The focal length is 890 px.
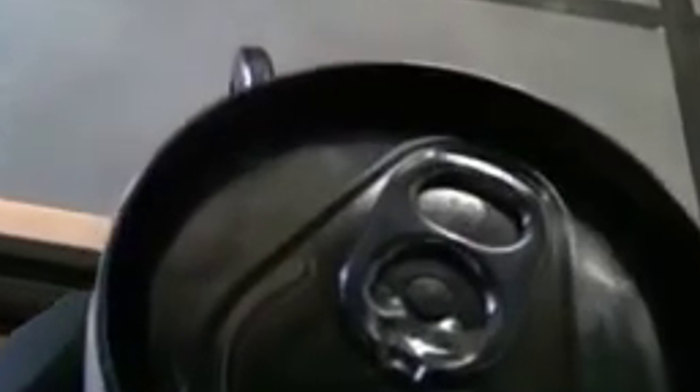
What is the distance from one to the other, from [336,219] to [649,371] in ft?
0.11

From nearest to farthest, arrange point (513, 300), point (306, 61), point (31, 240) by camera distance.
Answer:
point (513, 300)
point (31, 240)
point (306, 61)

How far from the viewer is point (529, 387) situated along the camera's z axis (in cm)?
8.3

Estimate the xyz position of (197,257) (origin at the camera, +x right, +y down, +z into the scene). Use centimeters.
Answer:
(-1.5, 0.6, 8.7)

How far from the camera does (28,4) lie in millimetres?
1541

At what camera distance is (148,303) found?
0.276 ft

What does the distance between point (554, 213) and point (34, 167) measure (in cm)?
132.8

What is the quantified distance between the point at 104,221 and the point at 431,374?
18.4cm

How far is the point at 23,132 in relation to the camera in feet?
4.46

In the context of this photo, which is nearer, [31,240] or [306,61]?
[31,240]

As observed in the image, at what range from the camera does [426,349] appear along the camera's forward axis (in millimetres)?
79

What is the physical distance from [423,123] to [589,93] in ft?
5.30

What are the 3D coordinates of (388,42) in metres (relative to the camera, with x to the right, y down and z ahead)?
(0.068, -0.282, 1.633)

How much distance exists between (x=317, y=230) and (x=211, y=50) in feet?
4.90

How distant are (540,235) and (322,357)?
2.5 centimetres

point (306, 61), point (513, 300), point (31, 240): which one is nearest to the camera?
point (513, 300)

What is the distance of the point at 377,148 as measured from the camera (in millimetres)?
96

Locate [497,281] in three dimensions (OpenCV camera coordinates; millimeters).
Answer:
(13, 8, 83)

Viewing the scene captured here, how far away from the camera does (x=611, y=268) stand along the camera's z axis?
0.09m

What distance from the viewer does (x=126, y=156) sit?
136.5 centimetres

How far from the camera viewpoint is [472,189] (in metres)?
0.09

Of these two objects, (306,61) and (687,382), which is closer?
(687,382)

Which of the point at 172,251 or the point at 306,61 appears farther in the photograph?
the point at 306,61
